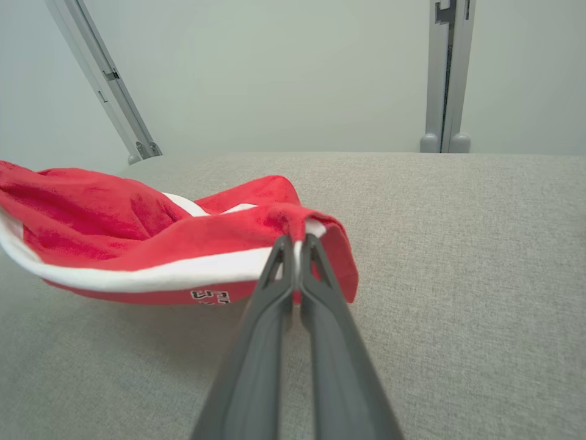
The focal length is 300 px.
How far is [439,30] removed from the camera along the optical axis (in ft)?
1.94

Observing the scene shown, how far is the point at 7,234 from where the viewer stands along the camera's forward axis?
178 millimetres

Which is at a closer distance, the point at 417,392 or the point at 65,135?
the point at 417,392

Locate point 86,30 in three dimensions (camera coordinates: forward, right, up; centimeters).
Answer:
(90.0, -64.7, 59.7)

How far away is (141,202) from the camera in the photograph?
0.774 ft

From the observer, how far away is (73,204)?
0.690 ft

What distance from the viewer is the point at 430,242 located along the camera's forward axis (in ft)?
0.89

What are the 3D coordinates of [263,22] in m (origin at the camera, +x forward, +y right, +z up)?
(0.713, -0.071, 0.474)

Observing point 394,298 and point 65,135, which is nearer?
point 394,298

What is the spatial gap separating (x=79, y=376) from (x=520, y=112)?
827 mm

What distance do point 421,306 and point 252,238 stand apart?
156 mm

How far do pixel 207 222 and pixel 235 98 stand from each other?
2.705ft

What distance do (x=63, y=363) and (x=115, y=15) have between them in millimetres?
995

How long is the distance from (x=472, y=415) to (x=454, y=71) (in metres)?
0.66

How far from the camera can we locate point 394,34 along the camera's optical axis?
2.053 feet

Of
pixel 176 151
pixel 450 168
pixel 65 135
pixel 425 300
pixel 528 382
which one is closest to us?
pixel 528 382

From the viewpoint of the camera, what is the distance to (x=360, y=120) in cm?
76.9

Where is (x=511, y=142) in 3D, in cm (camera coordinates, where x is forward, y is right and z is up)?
(65.5, 47.6, 16.9)

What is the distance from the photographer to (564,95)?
56.6 centimetres

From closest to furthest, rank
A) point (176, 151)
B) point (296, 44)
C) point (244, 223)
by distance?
1. point (244, 223)
2. point (296, 44)
3. point (176, 151)

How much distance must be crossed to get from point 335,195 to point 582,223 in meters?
0.22

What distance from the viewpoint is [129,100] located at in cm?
104.7

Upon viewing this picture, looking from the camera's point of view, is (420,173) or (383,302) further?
(420,173)
